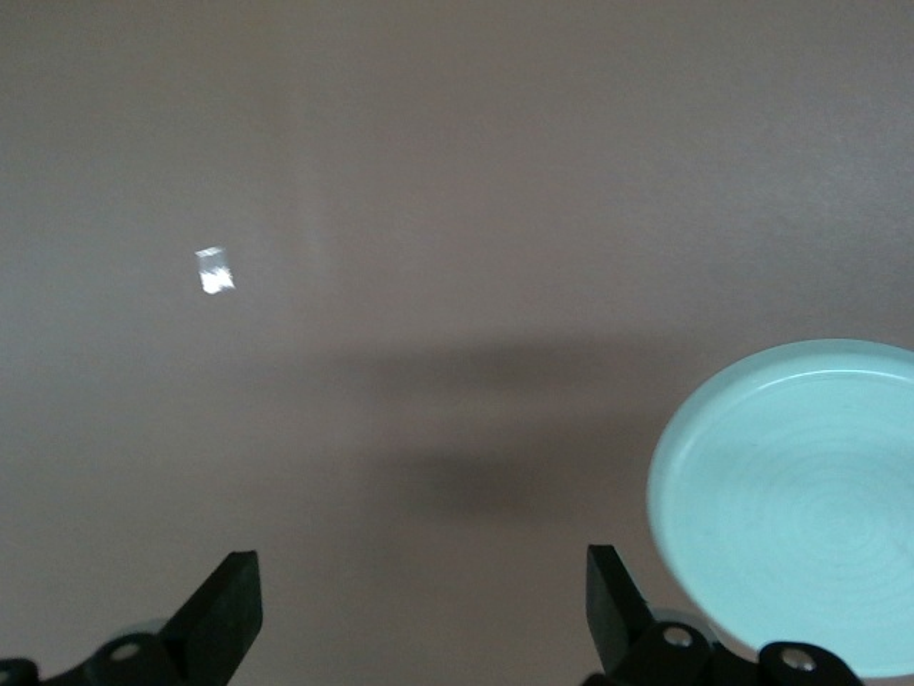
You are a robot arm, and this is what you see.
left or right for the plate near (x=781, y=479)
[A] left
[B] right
B
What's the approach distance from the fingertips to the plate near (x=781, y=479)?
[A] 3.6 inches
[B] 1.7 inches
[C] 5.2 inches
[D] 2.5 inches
C
